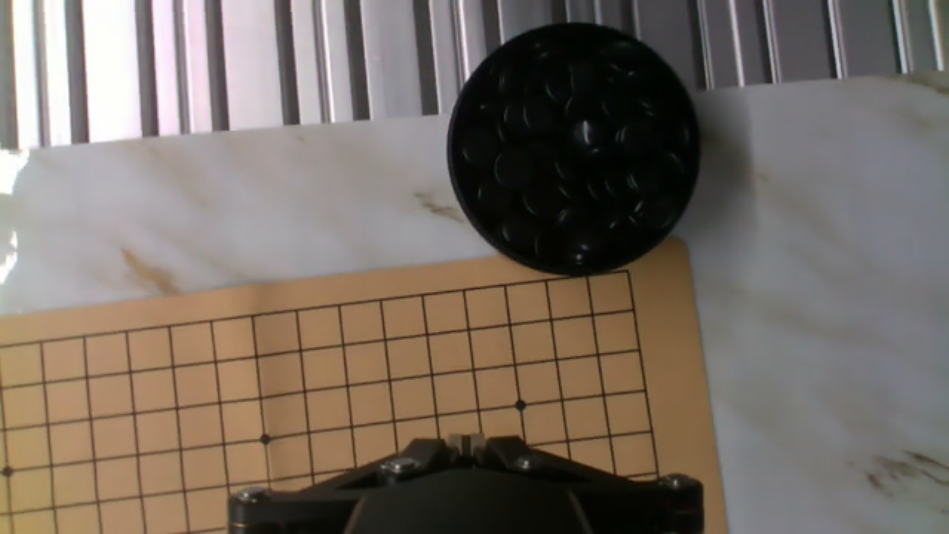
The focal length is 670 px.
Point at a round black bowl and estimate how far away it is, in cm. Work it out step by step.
Pixel: (574, 128)
Edges: (448, 149), (697, 149)
Span in the image = 697 - 448 = 249 px
Real span ≈ 12.8 cm
Depth = focal length * real span / span in the image = 670 * 12.8 / 249 = 34.4 cm
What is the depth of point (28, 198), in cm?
37.8
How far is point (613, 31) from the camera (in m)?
0.35
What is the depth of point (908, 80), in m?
0.40
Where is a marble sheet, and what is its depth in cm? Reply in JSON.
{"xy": [199, 212], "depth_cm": 38.0}
